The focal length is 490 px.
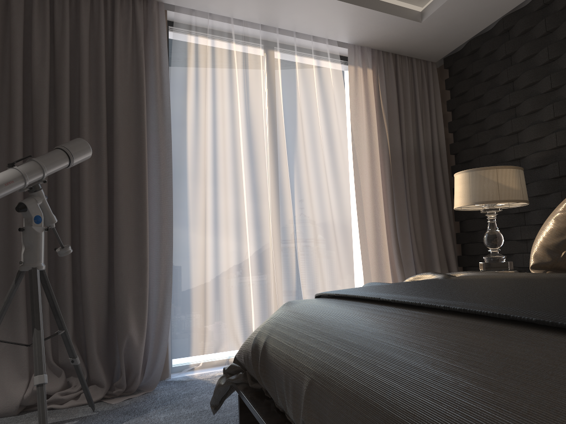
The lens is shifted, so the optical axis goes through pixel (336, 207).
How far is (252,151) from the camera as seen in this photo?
354 cm

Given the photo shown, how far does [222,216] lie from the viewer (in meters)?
3.35

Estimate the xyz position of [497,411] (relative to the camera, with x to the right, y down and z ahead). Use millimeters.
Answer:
(216, 273, 651)

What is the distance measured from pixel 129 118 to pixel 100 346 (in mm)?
1386

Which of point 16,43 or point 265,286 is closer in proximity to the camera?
point 16,43

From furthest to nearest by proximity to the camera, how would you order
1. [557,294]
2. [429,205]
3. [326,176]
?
[429,205] → [326,176] → [557,294]

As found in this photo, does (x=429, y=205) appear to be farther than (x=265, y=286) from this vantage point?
Yes

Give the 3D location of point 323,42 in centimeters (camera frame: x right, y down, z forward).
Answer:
(-10, -134, 396)

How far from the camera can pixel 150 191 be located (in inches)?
122

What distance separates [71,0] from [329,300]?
263 centimetres

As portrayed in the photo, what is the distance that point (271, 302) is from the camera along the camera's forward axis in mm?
3439

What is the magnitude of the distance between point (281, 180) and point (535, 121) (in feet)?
6.14

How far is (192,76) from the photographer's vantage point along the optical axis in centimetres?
340

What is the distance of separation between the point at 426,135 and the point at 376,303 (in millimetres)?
3196

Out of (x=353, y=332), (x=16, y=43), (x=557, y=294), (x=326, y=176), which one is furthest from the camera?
(x=326, y=176)

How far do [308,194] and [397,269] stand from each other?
940mm

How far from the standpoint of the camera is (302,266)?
3698mm

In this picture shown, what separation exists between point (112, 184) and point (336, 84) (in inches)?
75.8

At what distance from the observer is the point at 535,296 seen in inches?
41.9

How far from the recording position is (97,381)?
269cm

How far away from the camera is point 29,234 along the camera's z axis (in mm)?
2196

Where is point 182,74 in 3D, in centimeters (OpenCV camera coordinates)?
(-106, -91, 333)

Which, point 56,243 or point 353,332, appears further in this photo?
point 56,243
